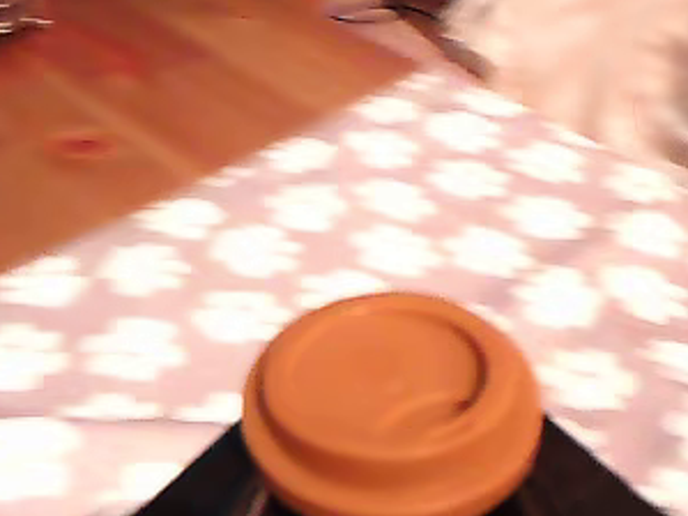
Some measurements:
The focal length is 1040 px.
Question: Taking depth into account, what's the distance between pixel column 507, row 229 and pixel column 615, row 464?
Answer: 13.5 cm

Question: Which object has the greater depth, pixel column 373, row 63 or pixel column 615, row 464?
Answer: Pixel column 373, row 63

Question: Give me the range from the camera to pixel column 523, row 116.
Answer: 54.7 cm

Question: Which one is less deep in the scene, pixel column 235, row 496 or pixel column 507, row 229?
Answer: Pixel column 235, row 496

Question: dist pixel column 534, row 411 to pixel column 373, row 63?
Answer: 50.1 cm

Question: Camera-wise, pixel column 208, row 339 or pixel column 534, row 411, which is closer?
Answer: Pixel column 534, row 411

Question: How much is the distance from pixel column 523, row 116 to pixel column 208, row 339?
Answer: 23.4 cm

